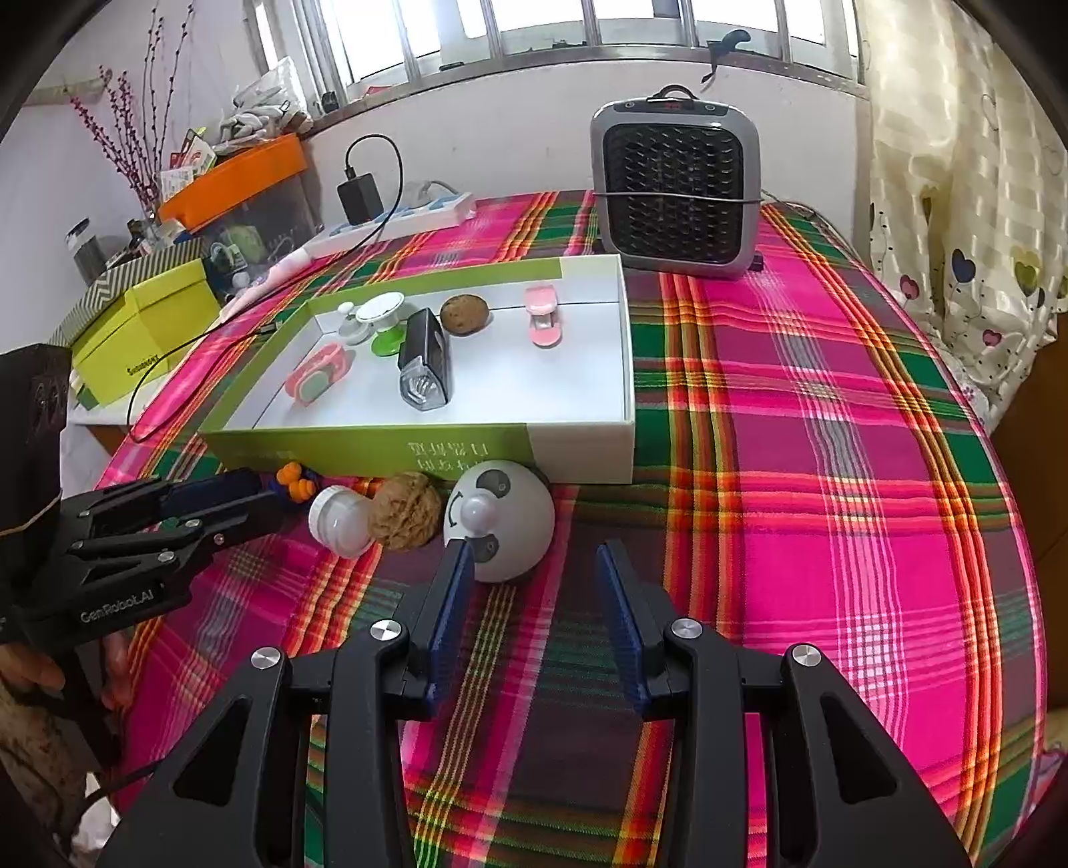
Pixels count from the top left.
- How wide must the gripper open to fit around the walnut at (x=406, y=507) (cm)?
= 2.7
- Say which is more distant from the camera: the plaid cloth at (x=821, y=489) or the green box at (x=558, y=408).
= green box
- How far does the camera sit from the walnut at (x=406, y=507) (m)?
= 0.145
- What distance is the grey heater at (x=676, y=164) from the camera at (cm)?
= 20.4
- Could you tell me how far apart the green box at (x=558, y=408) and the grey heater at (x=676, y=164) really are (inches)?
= 7.1
